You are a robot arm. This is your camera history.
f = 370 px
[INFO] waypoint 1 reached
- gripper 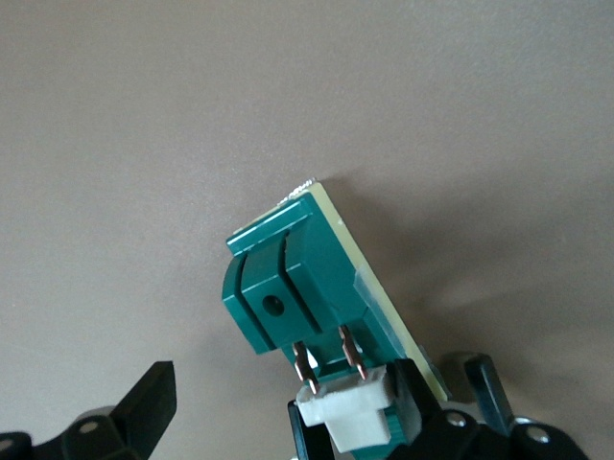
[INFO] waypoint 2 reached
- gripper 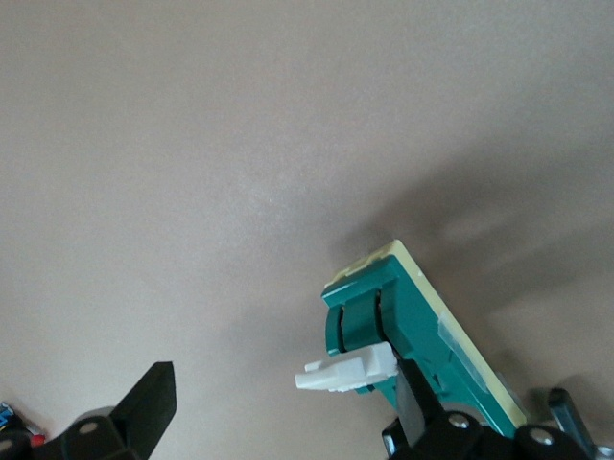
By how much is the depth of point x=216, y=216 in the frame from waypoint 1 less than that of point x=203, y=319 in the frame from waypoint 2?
7.5 centimeters
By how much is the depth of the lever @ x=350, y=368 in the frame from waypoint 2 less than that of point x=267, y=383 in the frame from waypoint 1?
6.0 centimeters
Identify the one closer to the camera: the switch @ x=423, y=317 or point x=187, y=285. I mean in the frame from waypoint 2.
The switch @ x=423, y=317
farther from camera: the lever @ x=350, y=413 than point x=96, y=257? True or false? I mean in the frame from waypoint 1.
False
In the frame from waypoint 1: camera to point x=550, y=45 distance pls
Approximately 12.2 centimeters
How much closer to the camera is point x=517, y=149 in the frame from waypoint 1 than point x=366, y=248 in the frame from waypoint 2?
6.0 centimeters
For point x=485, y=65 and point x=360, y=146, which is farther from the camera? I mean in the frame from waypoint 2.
Point x=360, y=146
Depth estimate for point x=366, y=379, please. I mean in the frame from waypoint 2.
Approximately 14.9 centimeters
